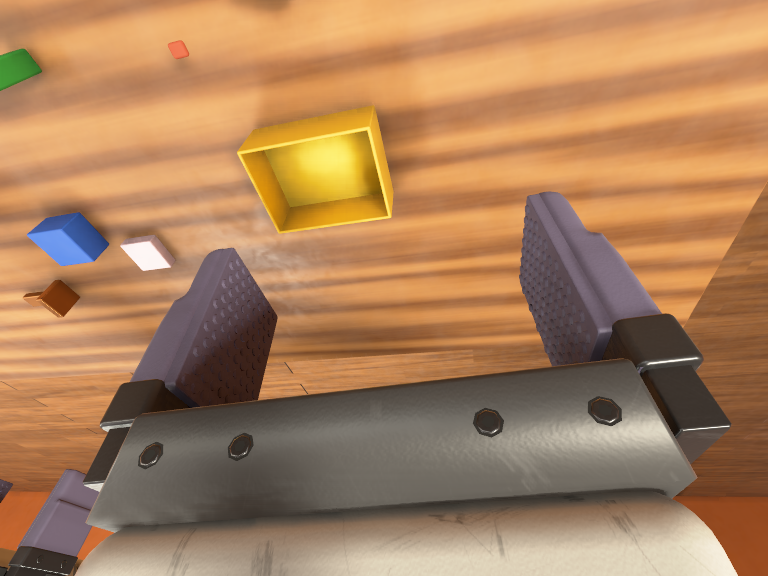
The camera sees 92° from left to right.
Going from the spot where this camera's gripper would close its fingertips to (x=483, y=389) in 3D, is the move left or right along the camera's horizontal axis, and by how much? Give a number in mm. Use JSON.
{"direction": "right", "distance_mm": 17}

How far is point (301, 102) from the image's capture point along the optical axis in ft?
1.037

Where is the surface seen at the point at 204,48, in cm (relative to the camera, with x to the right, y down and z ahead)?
(-14.1, -18.9, 29.1)

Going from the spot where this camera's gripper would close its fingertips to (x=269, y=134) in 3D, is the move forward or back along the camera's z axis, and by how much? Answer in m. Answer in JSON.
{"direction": "forward", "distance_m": 0.185}

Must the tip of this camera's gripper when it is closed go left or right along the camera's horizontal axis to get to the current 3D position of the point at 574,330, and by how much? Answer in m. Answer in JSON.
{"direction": "right", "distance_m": 0.045}

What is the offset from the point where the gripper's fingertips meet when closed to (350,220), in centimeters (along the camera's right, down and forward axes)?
(-3.2, -5.5, 21.8)

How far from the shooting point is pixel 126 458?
69 mm

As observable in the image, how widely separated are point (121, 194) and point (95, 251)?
0.086m

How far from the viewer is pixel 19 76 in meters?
0.292

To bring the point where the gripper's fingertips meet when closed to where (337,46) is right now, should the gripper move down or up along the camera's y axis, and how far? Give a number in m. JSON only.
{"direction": "up", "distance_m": 0.178}

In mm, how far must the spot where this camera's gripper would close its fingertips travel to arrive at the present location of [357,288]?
349

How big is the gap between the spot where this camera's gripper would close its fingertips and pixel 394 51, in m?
0.232

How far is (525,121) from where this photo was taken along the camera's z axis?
0.316 metres

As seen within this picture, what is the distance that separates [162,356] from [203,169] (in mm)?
330

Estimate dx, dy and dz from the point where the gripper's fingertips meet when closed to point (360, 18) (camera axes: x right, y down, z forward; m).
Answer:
(-0.017, -0.189, 0.140)

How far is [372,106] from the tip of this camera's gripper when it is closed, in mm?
231

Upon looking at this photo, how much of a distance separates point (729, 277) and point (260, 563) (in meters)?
1.874

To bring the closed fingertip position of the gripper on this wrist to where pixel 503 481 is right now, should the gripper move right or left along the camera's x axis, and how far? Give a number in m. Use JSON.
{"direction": "right", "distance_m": 0.017}

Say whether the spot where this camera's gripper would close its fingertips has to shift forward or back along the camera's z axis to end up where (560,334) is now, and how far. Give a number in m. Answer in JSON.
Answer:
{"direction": "back", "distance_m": 0.032}

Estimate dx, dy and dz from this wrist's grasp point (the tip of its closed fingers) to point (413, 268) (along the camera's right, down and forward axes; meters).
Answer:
(0.036, -0.015, 0.316)
